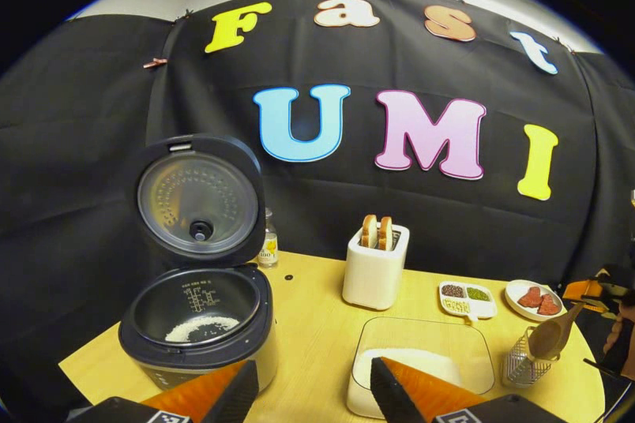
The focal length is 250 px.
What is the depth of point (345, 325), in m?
0.523
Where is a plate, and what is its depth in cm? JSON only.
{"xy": [515, 291], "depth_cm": 57.4}
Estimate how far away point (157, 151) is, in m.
0.287
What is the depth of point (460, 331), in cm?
43.8
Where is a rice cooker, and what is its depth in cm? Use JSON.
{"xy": [199, 320], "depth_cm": 44.0}
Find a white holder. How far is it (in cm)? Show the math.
Pixel: (374, 265)
Endpoints: (346, 260), (403, 270)
Size in the image = √((403 − 346)² + (270 − 260)²) = 58 px
True size ≈ 13.2 cm
Distance = focal length × true size ÷ size in the image = 250 × 13.2 ÷ 58 = 56.9 cm
